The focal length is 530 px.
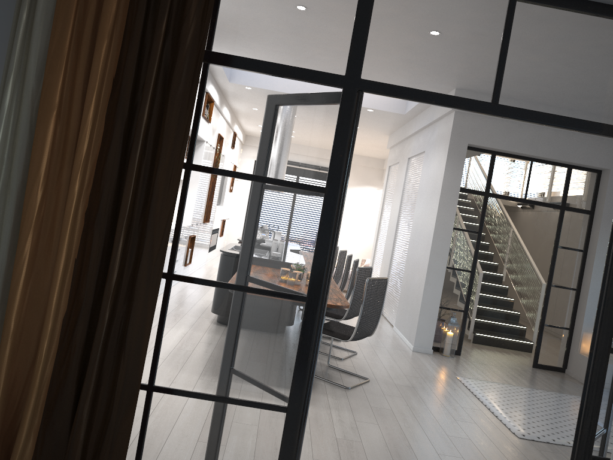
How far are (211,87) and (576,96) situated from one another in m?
1.71

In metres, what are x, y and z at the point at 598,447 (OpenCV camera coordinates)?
(1.39, 1.10, 2.53)

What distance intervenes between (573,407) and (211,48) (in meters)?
5.06

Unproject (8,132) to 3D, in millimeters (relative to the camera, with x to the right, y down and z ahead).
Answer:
(-1198, -338, 2135)

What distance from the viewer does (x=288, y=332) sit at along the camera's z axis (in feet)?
8.10

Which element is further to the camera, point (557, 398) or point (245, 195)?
point (557, 398)

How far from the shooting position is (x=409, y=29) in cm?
247

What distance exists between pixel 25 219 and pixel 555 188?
6.55 meters

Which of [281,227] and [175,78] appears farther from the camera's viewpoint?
[281,227]

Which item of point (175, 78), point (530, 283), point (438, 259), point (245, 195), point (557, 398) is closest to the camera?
point (175, 78)

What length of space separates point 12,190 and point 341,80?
1.47m

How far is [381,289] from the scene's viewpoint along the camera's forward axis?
504 cm

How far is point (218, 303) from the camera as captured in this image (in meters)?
2.45

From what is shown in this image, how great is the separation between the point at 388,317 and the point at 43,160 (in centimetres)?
710

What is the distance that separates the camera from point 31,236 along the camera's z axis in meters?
2.09

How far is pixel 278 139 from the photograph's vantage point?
2455 millimetres

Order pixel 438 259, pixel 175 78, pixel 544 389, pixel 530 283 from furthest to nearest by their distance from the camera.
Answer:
pixel 530 283 → pixel 438 259 → pixel 544 389 → pixel 175 78

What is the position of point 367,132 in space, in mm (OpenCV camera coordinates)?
(1263, -1734, 11035)

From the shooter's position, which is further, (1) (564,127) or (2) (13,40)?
(1) (564,127)

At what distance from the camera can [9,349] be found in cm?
206

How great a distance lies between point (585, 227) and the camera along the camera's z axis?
22.9 ft

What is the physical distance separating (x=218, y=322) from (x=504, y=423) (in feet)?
10.6

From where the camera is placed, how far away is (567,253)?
6.96m
